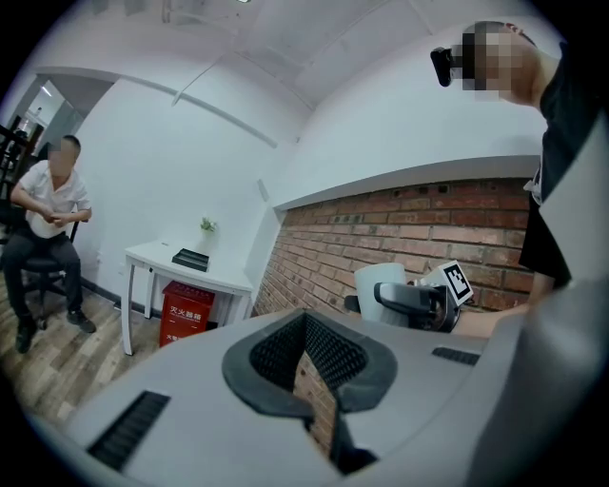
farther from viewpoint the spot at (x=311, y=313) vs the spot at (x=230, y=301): The spot at (x=230, y=301).
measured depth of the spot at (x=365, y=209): 24.9 inches.
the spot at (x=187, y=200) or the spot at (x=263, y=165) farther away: The spot at (x=263, y=165).
